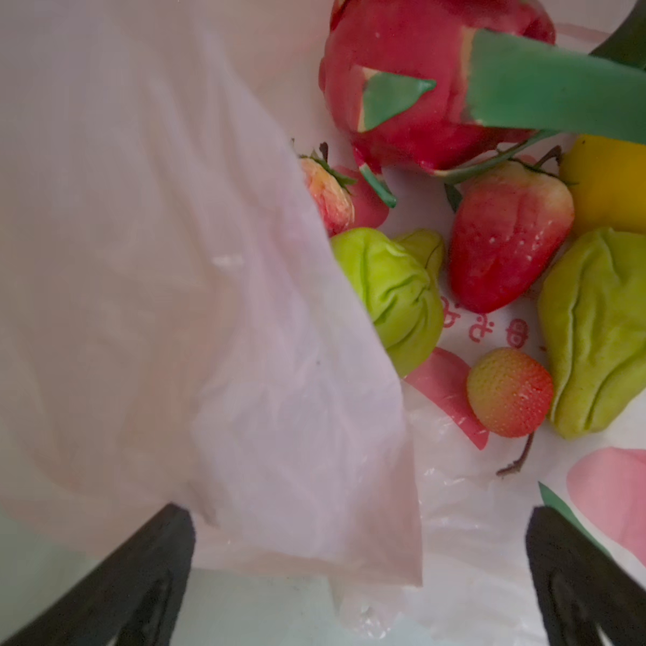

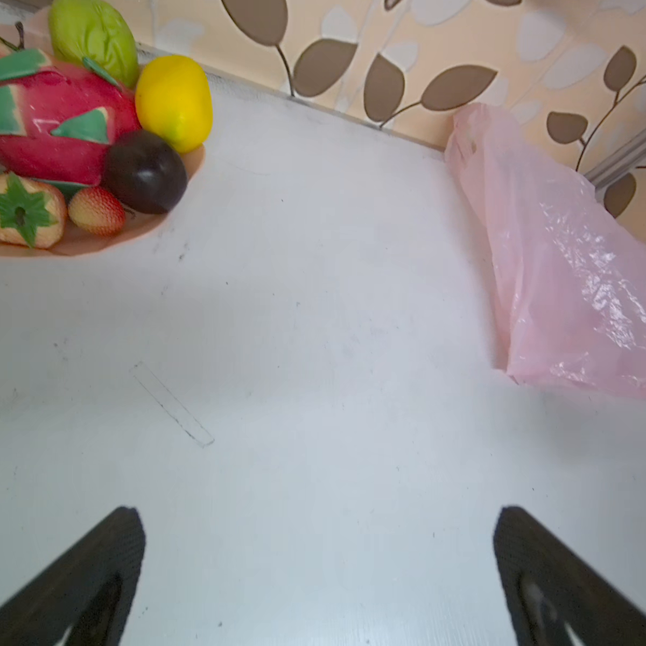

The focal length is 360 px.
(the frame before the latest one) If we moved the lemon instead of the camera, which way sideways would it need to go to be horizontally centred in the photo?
left

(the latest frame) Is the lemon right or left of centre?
left

